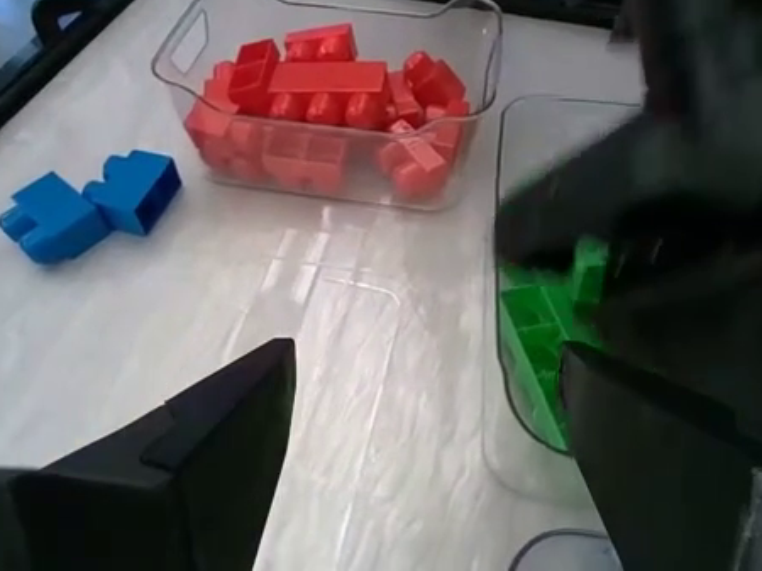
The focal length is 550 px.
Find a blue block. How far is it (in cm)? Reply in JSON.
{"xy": [53, 224], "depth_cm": 41.0}
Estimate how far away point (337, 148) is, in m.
0.409
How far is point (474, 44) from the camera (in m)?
0.523
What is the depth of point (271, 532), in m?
0.321
